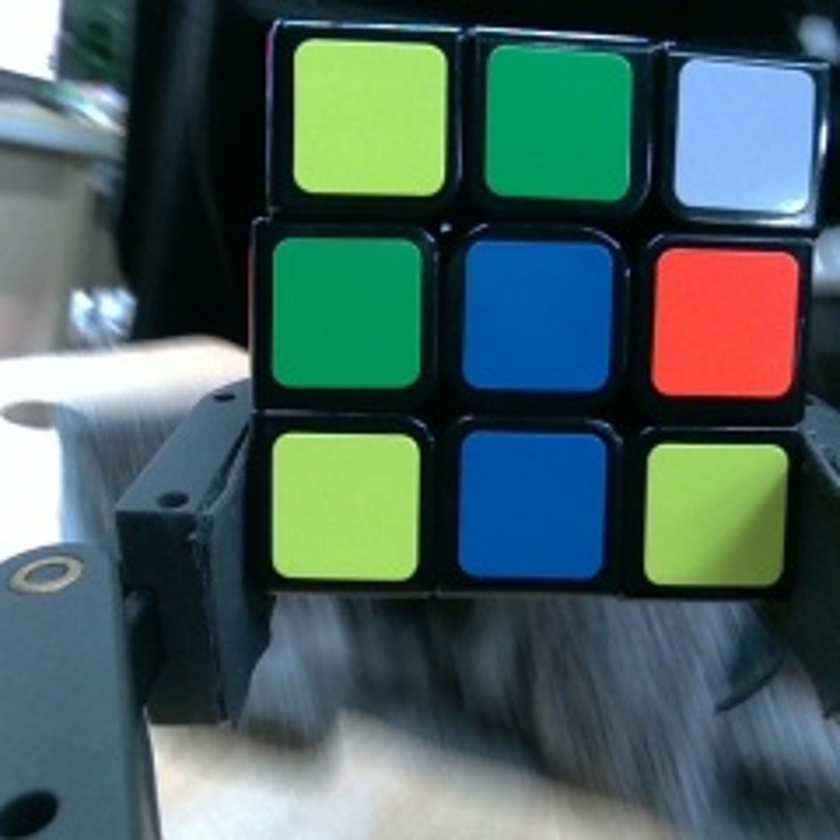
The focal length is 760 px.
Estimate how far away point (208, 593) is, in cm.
7.3
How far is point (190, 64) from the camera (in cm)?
134.5
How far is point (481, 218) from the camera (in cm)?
8.2
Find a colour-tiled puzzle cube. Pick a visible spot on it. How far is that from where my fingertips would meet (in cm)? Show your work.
Where the fingertips would meet: at (491, 470), depth: about 11.4 cm
Colour-tiled puzzle cube: at (533, 236), depth: about 8.1 cm
Ahead = object depth - fingertip depth = 8.1 - 11.4 = -3.3 cm
Right of the fingertips: about 0.2 cm
Down from the fingertips: about -2.7 cm
Distance = sqrt(ahead^2 + right^2 + down^2) = sqrt((-3.3)^2 + 0.2^2 + (-2.7)^2) = 4.3 cm
